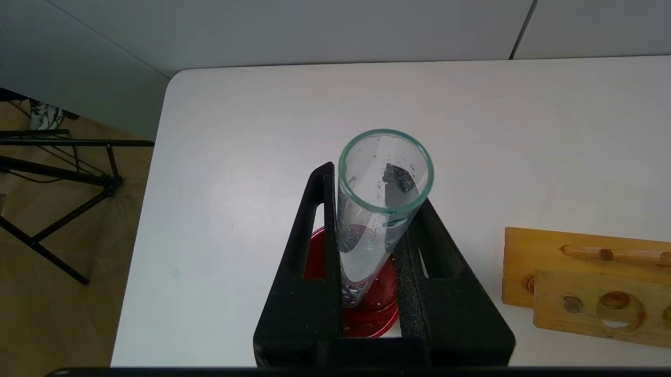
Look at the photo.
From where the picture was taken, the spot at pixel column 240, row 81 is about 40.1 cm away.
